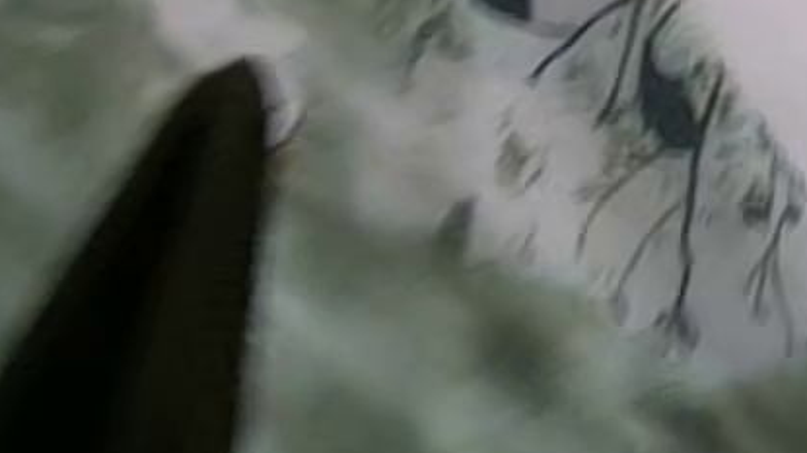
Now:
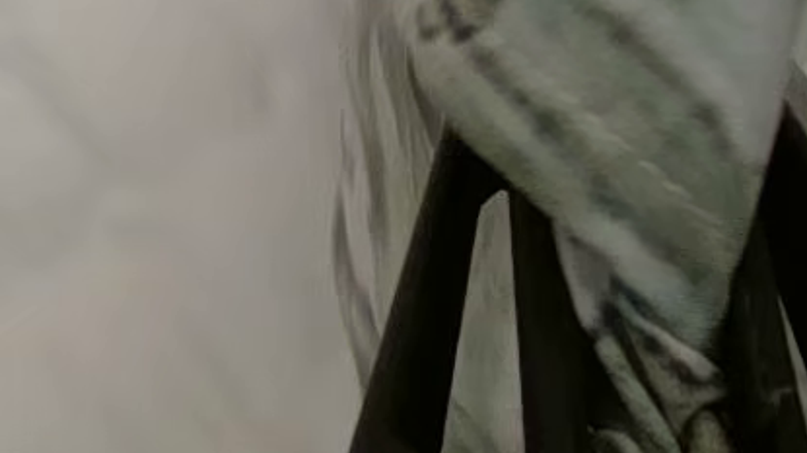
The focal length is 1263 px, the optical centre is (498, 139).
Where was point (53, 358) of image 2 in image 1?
out of view
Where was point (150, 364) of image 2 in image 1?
out of view
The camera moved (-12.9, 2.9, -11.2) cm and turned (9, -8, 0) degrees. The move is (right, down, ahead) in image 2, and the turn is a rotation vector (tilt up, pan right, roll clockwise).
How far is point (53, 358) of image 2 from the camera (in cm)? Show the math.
Same point in image 1: out of view, so can't triangulate
Estimated depth ≈ 33.1 cm
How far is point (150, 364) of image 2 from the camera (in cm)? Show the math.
Same point in image 1: out of view, so can't triangulate
Estimated depth ≈ 33.7 cm
